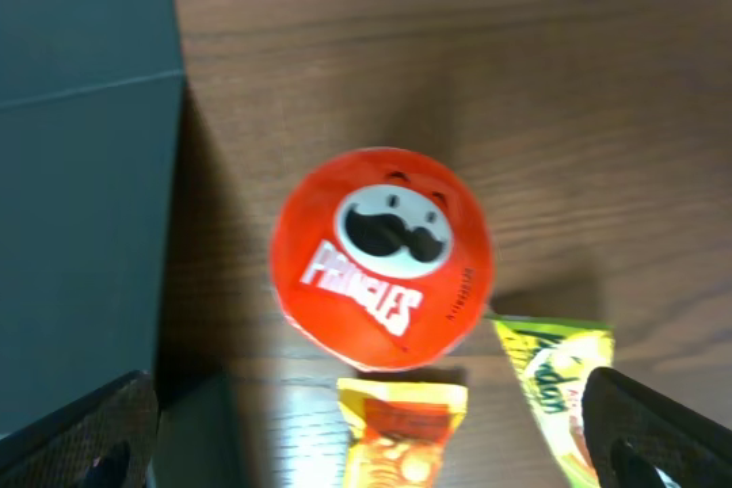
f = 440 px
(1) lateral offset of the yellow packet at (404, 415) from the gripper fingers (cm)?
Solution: right 2.0 cm
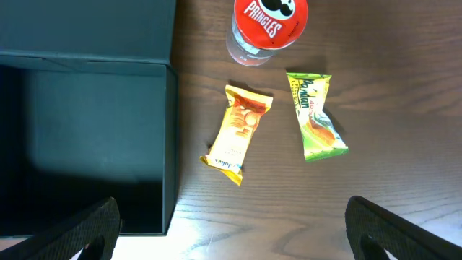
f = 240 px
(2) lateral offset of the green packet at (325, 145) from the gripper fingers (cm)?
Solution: right 12.6 cm
